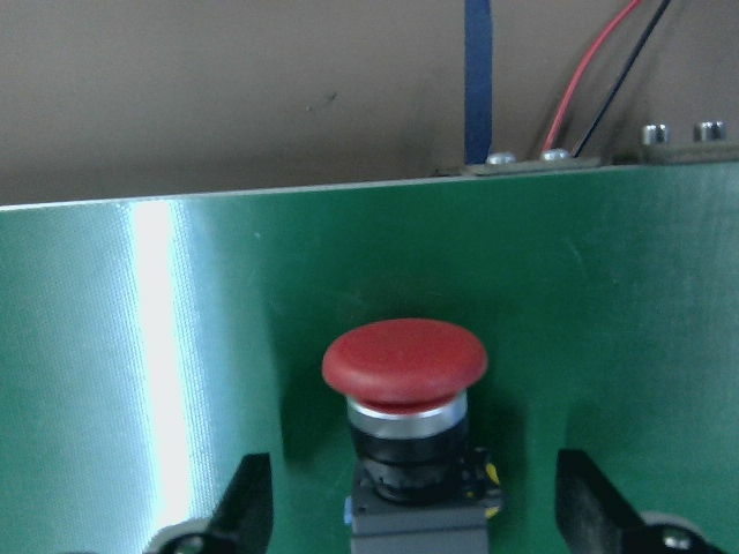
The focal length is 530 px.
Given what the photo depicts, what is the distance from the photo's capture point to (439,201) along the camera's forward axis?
141 millimetres

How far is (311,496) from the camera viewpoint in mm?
156

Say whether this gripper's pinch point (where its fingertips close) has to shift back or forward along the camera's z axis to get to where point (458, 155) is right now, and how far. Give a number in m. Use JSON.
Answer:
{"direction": "forward", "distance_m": 0.044}

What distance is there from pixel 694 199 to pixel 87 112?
0.687 feet

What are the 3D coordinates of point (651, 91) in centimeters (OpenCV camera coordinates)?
(10.2, -6.7, 19.7)

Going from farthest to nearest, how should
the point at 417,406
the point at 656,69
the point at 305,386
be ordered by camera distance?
the point at 656,69
the point at 305,386
the point at 417,406

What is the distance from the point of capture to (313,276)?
5.66 inches

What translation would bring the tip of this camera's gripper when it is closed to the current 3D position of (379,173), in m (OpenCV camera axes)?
(-0.010, -0.099, 0.046)

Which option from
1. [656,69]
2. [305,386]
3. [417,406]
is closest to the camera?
[417,406]

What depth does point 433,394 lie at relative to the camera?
0.122 meters

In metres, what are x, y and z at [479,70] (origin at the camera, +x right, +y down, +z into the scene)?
(0.038, -0.075, 0.197)

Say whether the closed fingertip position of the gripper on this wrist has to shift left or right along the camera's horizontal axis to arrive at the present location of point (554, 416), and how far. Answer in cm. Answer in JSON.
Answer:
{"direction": "right", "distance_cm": 3.9}

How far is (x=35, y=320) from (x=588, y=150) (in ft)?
0.630

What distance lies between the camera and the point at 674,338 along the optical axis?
14.3 centimetres

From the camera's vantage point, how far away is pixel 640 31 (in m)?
0.193

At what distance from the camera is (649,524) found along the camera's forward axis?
0.359 ft

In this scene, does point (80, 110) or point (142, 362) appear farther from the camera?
point (80, 110)

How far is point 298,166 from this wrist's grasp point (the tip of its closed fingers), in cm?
11.9

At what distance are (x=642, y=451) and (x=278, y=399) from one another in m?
0.104

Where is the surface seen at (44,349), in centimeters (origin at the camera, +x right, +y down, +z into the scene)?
(-9.3, 2.1, 15.0)

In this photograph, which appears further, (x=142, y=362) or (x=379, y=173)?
(x=379, y=173)

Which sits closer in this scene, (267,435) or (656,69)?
(267,435)

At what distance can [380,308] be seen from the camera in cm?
14.4

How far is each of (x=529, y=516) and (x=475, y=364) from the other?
0.201 feet

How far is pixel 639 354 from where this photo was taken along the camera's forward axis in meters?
0.144

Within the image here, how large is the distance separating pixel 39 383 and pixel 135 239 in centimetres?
5.2

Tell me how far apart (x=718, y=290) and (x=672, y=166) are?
0.035m
